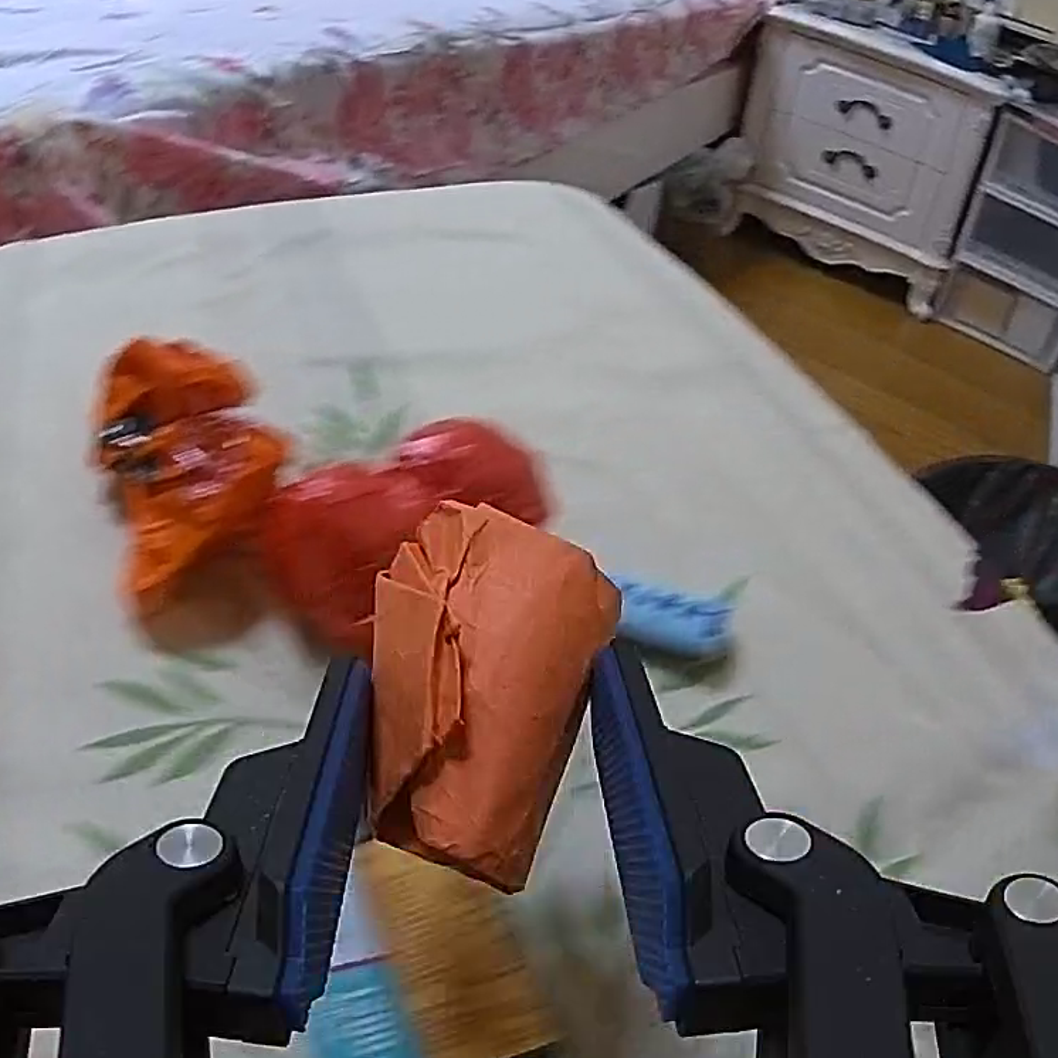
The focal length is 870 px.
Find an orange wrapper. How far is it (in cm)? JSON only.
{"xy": [172, 463], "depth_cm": 22.0}
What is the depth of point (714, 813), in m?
0.084
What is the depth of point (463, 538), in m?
0.129
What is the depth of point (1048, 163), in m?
1.461
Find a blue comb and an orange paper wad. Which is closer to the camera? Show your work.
Blue comb: at (675, 619), depth ≈ 21.8 cm
Orange paper wad: at (477, 689), depth ≈ 11.4 cm
Comparison: 11.4 < 21.8
Answer: orange paper wad
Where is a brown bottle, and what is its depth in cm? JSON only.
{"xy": [463, 973], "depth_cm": 13.5}
